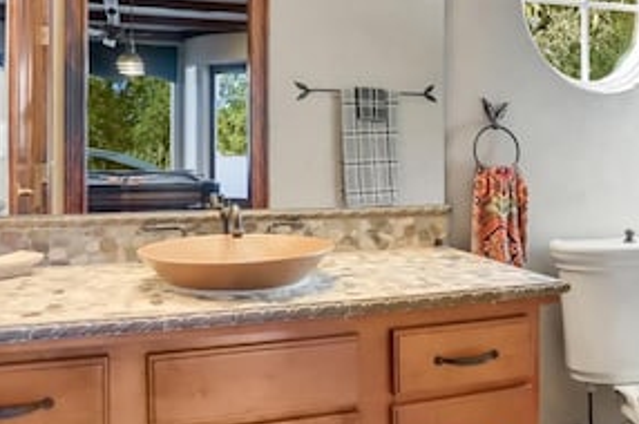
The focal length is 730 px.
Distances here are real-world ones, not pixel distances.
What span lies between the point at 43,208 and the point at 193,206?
0.36 meters

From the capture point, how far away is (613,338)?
2.14 m

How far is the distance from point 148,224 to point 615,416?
1.63 metres

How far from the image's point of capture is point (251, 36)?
2009 millimetres

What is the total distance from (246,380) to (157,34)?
3.13ft

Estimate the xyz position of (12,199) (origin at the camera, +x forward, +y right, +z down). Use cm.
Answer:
(194, -75, -4)

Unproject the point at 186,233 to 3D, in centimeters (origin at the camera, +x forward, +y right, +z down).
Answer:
(202, -35, 5)

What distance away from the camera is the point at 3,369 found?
142cm

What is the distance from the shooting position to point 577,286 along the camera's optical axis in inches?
84.6

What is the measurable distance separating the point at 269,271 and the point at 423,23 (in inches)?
37.5

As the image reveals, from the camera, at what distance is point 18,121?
193 centimetres

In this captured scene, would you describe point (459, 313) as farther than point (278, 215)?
No

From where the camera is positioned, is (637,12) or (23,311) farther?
(637,12)

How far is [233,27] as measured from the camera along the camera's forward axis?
1.99 meters

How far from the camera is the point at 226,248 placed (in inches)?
73.4

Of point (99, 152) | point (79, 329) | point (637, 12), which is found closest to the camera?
point (79, 329)

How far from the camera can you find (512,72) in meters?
2.21

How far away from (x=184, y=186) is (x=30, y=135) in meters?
0.40

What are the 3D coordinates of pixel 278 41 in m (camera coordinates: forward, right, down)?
(2.02, -0.11, -0.48)

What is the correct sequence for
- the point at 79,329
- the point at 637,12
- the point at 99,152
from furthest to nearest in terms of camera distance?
the point at 637,12
the point at 99,152
the point at 79,329

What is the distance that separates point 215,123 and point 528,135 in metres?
0.96

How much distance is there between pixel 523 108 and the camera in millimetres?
2231

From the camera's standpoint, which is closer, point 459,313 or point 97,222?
point 459,313
